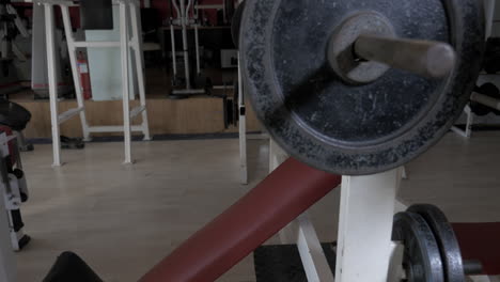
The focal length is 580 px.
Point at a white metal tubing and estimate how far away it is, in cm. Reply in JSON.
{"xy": [51, 83], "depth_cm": 483.6}
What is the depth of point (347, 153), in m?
2.068
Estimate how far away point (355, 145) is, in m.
2.074
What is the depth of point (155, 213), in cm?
406.9
